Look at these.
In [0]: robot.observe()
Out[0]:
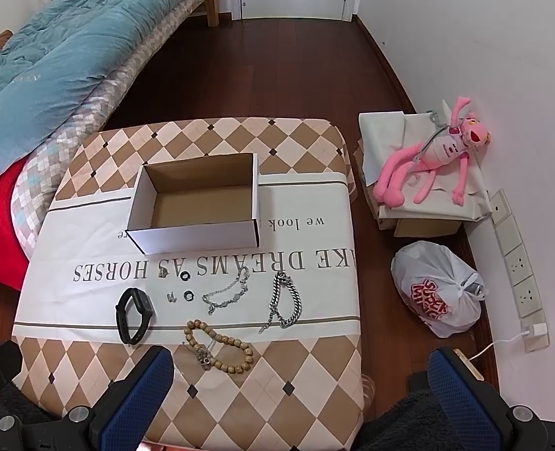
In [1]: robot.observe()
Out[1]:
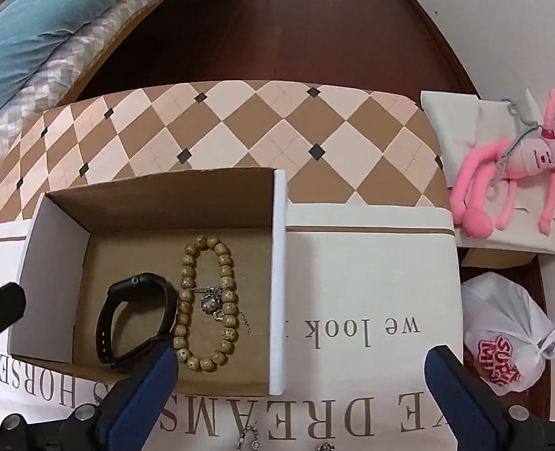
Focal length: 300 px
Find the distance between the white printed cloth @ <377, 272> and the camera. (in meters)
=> About 0.216 metres.
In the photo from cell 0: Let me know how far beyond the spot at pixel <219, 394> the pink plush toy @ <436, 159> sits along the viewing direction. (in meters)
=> It's 0.495 metres farther away.
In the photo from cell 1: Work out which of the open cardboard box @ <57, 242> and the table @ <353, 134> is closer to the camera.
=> It looks like the open cardboard box is nearer.
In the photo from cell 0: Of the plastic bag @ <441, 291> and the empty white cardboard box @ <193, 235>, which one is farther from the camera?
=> Farther: the plastic bag
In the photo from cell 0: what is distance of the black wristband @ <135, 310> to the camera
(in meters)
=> Roughly 0.389 metres from the viewpoint.
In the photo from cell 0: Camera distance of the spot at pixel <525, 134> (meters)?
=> The depth is 0.558 metres.
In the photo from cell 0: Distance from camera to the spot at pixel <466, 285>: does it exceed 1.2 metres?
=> No
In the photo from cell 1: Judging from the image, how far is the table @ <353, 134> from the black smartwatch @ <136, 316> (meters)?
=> Best guess: 0.247 metres.
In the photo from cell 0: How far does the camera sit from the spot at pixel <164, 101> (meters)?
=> The camera is 1.418 metres from the spot at pixel <164, 101>.
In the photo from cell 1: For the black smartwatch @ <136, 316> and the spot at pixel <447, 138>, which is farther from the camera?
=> The spot at pixel <447, 138>.
